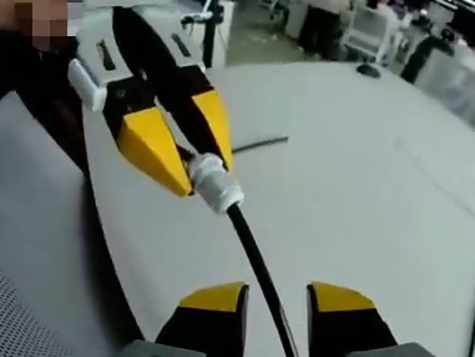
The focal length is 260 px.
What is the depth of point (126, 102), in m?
0.113
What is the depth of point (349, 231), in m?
0.336
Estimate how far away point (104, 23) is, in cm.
11.6
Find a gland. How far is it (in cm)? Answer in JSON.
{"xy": [212, 181], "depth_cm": 12.5}
